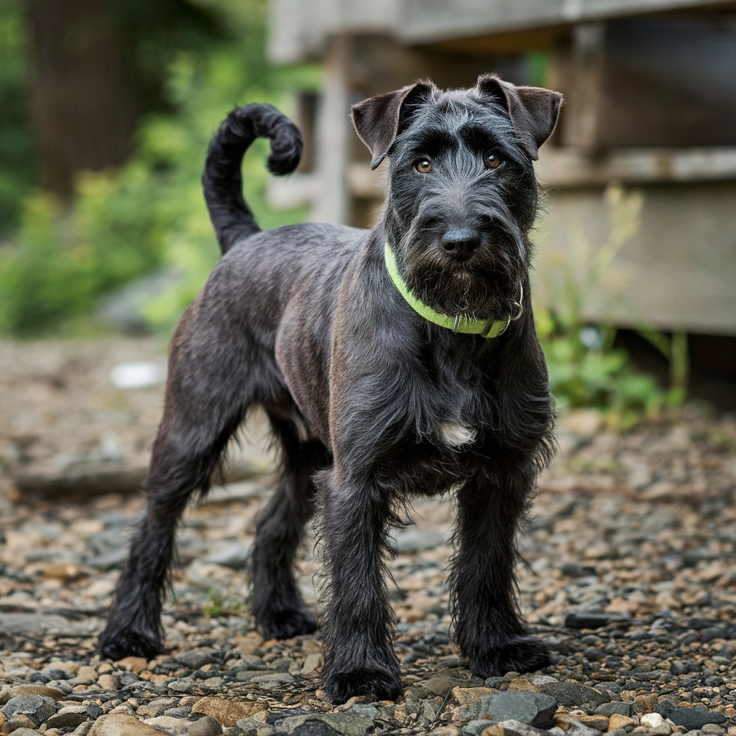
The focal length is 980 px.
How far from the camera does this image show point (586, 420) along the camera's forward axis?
6.57 m

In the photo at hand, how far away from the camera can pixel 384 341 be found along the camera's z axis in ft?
10.3

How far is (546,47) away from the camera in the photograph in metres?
7.25

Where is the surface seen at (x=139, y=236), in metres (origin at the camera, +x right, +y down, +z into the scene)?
(-3.48, -2.00, 14.91)

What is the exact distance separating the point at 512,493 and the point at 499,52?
16.6 feet

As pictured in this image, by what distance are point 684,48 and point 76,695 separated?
522cm

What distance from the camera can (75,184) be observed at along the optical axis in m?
17.0

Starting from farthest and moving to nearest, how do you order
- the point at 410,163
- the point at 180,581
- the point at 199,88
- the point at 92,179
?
the point at 92,179, the point at 199,88, the point at 180,581, the point at 410,163

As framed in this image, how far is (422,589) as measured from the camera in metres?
4.52

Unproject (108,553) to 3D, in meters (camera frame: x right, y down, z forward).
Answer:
(-1.33, 0.94, 5.01)

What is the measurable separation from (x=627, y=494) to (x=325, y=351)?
269 cm

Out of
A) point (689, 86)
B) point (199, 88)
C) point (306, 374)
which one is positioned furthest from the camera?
point (199, 88)

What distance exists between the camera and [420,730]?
293cm

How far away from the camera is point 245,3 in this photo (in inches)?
710

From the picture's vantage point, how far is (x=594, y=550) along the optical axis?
15.8ft

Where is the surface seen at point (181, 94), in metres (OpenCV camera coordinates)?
(-2.27, -3.32, 11.93)

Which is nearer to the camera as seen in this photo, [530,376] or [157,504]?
[530,376]

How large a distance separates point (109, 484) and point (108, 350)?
5.88 m

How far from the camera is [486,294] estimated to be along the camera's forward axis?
303 centimetres

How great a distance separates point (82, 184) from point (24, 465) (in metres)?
9.76

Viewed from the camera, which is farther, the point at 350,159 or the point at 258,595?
the point at 350,159

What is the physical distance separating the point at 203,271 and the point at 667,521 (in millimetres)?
5861

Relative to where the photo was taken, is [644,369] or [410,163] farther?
[644,369]
